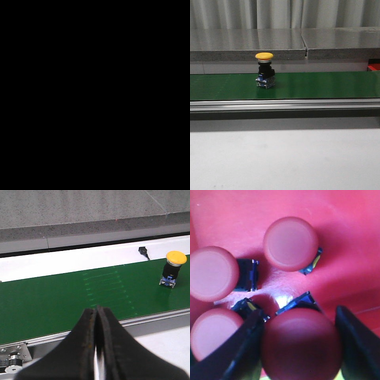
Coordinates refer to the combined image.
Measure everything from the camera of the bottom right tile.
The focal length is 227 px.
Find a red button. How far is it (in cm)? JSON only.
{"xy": [302, 343], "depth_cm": 9.4}
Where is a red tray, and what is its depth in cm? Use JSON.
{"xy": [372, 217], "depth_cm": 23.2}
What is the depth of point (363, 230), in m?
0.231
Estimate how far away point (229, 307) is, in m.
0.230
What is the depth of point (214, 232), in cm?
23.8
